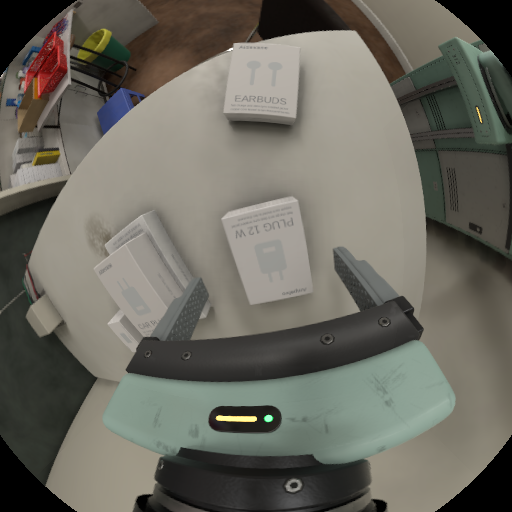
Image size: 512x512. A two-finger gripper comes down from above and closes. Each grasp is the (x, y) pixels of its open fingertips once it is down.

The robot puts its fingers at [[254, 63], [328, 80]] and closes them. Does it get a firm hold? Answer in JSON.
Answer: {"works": false, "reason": "finger_hits_object"}

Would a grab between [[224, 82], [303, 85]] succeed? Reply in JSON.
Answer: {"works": true}

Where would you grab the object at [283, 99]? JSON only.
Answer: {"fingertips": [[220, 83], [307, 89]]}

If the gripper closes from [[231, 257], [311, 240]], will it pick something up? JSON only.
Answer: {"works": true}

